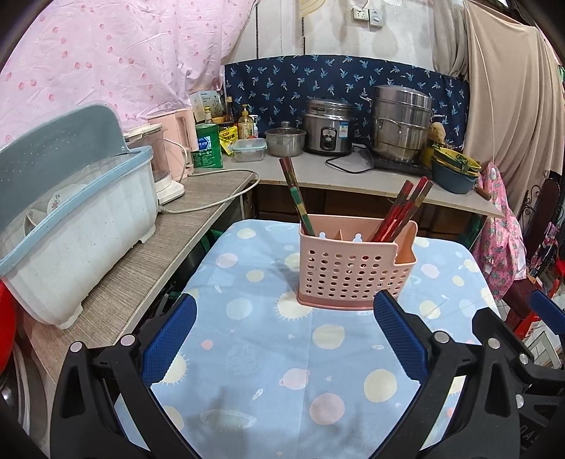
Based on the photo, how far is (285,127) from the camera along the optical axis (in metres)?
0.90

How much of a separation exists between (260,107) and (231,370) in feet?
4.21

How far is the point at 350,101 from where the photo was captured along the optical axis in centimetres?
98.9

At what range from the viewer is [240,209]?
782 millimetres

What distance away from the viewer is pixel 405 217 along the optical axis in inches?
10.21

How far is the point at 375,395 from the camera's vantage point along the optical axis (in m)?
0.21

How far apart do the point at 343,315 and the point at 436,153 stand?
786mm

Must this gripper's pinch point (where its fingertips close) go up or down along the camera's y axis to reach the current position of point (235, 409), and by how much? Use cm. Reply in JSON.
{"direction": "down", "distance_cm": 20.5}

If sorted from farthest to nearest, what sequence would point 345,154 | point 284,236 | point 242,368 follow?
1. point 345,154
2. point 284,236
3. point 242,368

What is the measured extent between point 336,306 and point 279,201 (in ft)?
2.01

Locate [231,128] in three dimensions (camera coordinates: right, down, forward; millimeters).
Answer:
(-255, -489, 959)

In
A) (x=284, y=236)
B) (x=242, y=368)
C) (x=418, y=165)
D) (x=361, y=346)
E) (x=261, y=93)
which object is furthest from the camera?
(x=261, y=93)

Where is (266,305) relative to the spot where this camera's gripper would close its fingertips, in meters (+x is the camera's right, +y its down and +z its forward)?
(-0.028, 0.097, 0.229)

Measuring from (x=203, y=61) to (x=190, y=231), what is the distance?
0.94 metres

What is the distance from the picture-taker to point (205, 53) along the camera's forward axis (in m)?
0.77

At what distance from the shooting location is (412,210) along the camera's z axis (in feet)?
0.82

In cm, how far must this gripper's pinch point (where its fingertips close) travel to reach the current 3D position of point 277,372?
21.1

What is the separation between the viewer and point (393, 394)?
209 millimetres

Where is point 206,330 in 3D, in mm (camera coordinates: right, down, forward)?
(-127, 166, 312)

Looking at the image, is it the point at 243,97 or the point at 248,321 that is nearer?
the point at 248,321

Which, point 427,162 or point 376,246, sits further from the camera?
point 427,162

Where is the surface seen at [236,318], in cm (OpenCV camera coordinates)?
(-7.9, 14.9, 33.6)

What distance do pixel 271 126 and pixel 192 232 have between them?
1021 millimetres

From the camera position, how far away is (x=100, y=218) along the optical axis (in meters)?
0.26

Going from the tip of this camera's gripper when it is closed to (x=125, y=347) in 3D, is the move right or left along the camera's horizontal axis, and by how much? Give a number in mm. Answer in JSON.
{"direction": "left", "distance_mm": 58}

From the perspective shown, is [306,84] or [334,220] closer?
[334,220]

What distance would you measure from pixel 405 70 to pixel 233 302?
1304 mm
